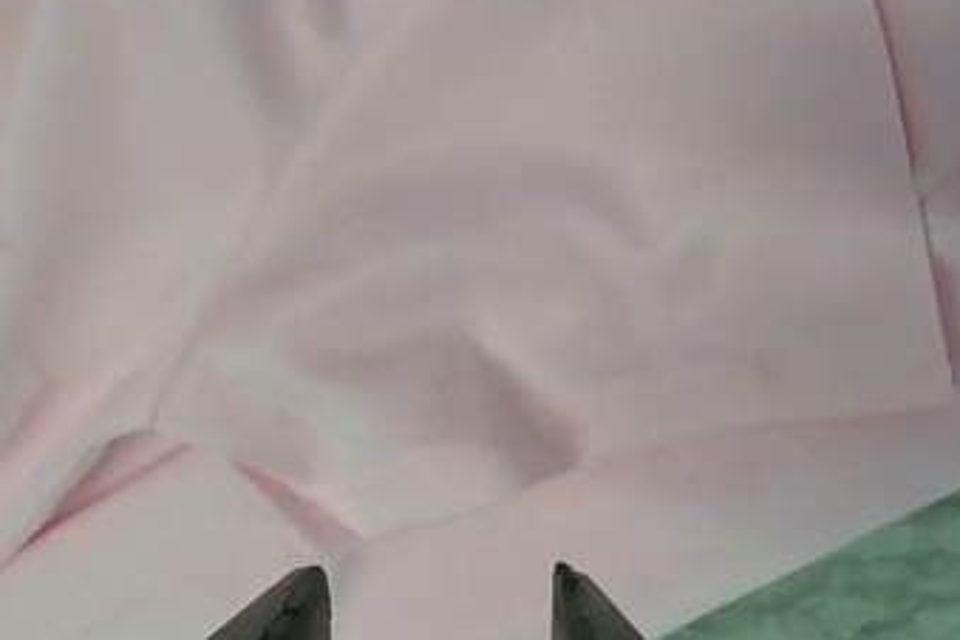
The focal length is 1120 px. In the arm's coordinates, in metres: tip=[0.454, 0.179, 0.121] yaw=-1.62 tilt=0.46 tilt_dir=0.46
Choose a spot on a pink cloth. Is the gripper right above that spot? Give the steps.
Pink cloth: pixel (482, 208)
Where the gripper would land: (568, 324)
Offset right in the image ≈ -0.018 m
Offset up in the image ≈ 0.024 m
Image right, in the arm's axes = (cos(yaw), sin(yaw)) = (cos(-1.62), sin(-1.62)) = (-0.049, -0.999)
Image up, in the arm's axes = (-sin(yaw), cos(yaw)) = (0.999, -0.049)
Move = offset right · image right + offset up · image up = -0.018 · (-0.049, -0.999) + 0.024 · (0.999, -0.049) = (0.025, 0.017) m
Target = tip + move = (0.454, 0.179) + (0.025, 0.017) = (0.479, 0.196) m
Distance to move = √(0.025² + 0.017²) = 0.030 m
Lined up (within 0.02 m)? 0.030 ≥ 0.02, so no
